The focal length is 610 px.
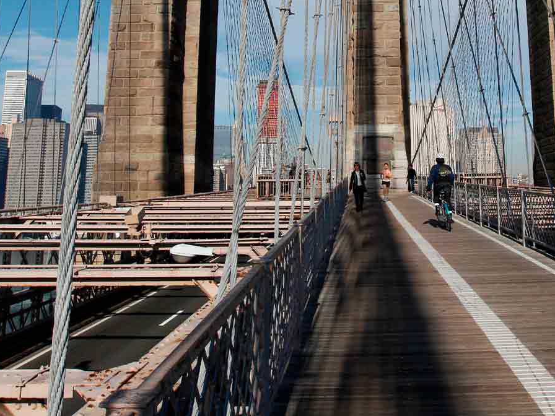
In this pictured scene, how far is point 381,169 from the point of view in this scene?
781 inches

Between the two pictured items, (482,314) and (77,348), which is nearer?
(482,314)

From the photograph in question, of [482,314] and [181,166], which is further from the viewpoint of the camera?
[181,166]

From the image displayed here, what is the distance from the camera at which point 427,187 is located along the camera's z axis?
799 inches

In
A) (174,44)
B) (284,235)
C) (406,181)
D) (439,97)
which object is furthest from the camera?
(439,97)

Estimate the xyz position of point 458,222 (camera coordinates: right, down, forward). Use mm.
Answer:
(4092, 332, 13190)

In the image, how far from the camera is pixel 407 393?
11.2 ft

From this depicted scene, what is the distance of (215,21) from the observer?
22.5 meters

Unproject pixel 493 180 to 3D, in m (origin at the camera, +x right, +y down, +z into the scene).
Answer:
(8.87, -1.11, 23.72)

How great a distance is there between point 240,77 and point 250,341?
163cm

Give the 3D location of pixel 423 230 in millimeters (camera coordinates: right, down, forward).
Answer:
(2779, 425, 11196)

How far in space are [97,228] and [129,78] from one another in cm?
1026

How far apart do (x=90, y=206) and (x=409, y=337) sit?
9847 mm

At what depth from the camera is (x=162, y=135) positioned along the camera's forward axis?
17.2 m

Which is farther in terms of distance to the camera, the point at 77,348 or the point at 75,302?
the point at 75,302

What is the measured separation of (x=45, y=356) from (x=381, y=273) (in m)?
5.04

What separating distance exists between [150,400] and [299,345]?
3193 mm

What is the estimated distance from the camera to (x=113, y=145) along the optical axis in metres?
17.3

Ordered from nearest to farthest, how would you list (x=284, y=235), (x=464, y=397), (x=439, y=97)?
(x=464, y=397), (x=284, y=235), (x=439, y=97)

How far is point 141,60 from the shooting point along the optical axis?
679 inches

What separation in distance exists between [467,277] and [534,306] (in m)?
1.46

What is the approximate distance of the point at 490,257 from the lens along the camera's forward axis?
788 centimetres

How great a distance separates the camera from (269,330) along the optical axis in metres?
3.19
